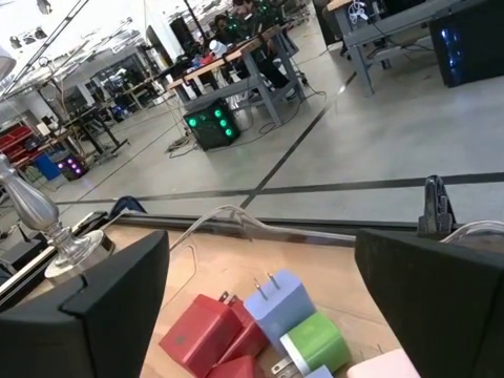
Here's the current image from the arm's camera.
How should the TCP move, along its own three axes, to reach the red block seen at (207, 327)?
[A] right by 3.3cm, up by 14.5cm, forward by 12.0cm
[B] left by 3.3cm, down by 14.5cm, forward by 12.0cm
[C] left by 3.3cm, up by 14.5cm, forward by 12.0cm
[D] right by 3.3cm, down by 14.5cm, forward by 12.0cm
[B] left by 3.3cm, down by 14.5cm, forward by 12.0cm
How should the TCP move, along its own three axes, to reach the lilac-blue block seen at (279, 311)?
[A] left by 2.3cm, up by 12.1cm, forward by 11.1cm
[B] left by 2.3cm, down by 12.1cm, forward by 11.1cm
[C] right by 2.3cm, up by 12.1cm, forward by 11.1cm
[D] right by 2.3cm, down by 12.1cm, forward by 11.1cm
[D] right by 2.3cm, down by 12.1cm, forward by 11.1cm
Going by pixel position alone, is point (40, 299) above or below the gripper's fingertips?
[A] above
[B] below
[B] below
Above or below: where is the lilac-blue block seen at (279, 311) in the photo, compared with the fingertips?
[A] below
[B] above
[A] below
